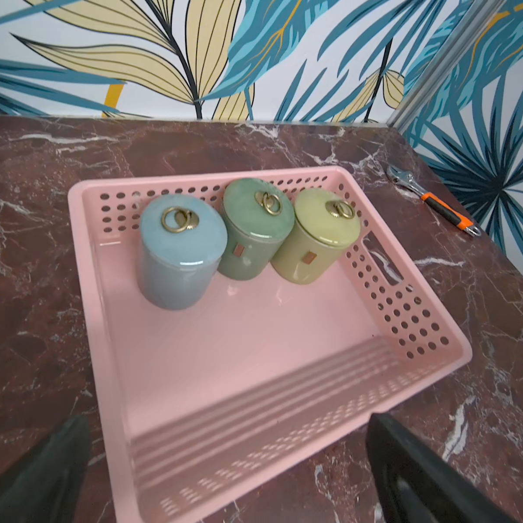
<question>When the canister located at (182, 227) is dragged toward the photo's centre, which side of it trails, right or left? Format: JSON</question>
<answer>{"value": "left"}</answer>
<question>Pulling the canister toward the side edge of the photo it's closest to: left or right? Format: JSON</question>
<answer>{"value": "left"}</answer>
